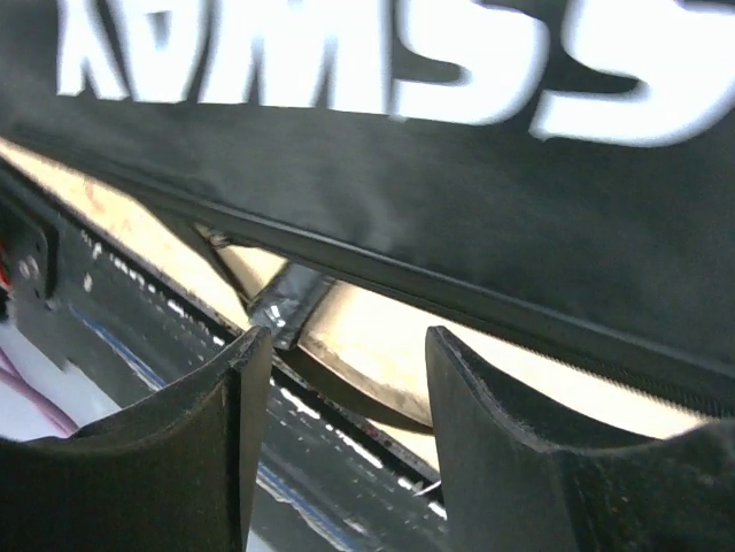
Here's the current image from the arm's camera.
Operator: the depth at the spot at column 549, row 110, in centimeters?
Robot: 13 cm
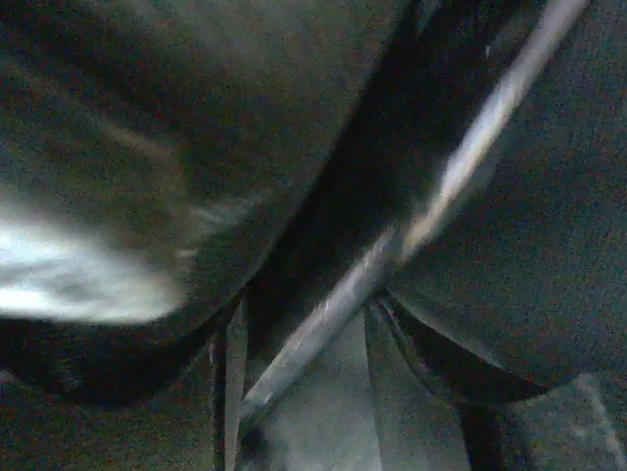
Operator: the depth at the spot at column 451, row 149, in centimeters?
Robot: 10 cm
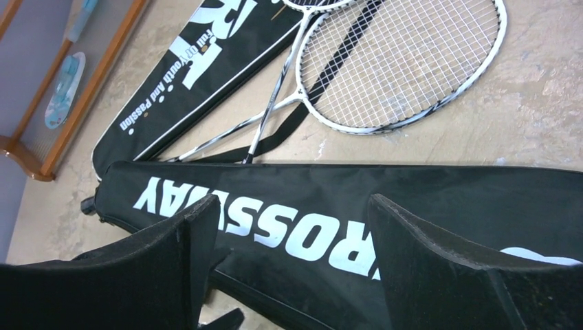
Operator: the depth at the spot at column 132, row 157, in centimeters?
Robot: 48 cm
